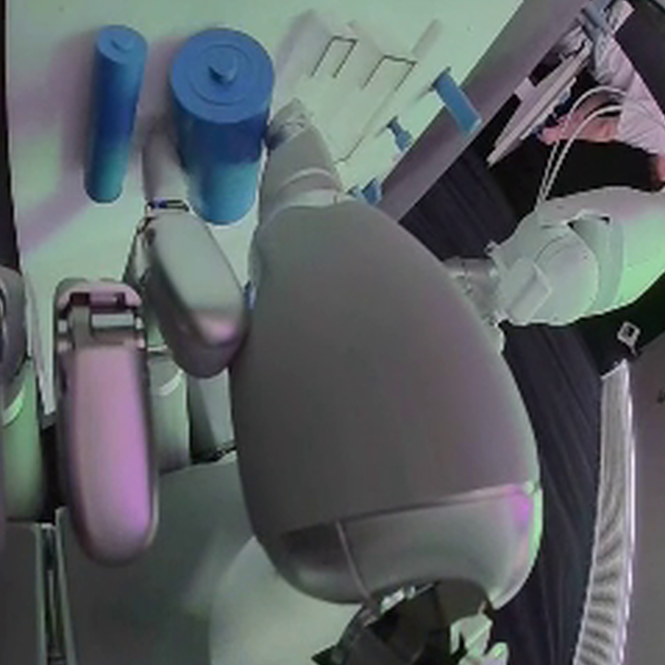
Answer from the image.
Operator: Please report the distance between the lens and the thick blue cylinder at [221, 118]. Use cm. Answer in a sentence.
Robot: The thick blue cylinder at [221, 118] lies at roughly 9.6 cm from the camera.
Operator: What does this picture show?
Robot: A close view of a grey robotic hand over a pale surface that holds blue cylinders and other small blue parts.
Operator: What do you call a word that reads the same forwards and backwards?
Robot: A palindrome.
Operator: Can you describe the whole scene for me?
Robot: Grey robotic hand parts fill much of the view, reaching over a pale surface with blue cylindrical objects and some smaller blue pieces on it. Another pale robotic part comes in from the right. A person is partly visible in the top right corner, and the lighting has green and purple tints.
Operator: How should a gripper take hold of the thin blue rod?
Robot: Close gently around its sides.
